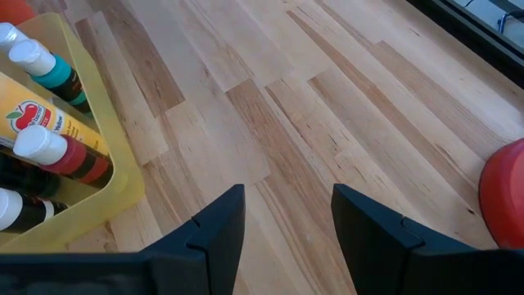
remaining stroke from the jaw tips to the larger yellowish bottle ... 109 mm.
the cap at (41, 146) depth ... 201 mm.
the cap at (41, 146) left-right offset relative to the gripper ... Left 185 mm.
the larger yellowish bottle lateral side vs the fingertips ... Left.
